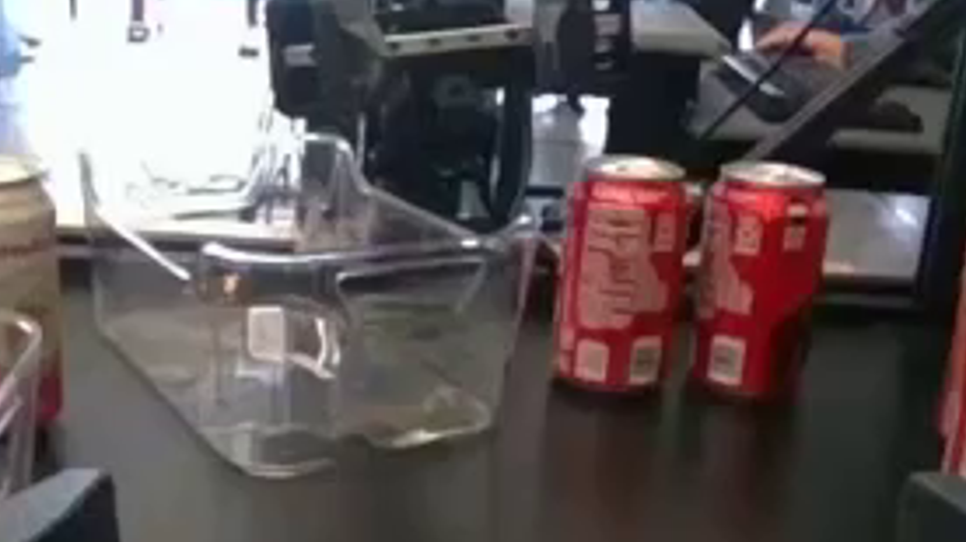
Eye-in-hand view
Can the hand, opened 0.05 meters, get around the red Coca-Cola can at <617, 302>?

no

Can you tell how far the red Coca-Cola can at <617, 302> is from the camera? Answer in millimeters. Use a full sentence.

The red Coca-Cola can at <617, 302> has a depth from the camera of 575 millimeters.

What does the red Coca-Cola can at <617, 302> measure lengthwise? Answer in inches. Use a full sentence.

The true length of the red Coca-Cola can at <617, 302>, not its pixel size, is 4.6 inches.

